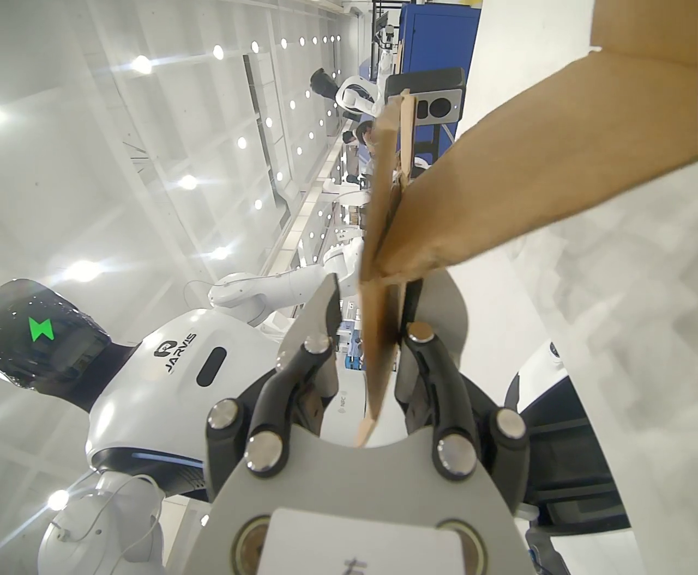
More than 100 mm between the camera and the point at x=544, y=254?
Yes
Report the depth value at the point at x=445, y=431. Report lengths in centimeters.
About 6.0 cm.
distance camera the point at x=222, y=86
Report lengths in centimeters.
Maybe 439.2 cm.
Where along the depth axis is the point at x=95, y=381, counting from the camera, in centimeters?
Somewhere near 41.5 cm.
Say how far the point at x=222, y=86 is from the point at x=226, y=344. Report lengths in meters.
Somewhere around 5.699 m.
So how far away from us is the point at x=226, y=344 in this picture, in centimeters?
44.2 cm from the camera.
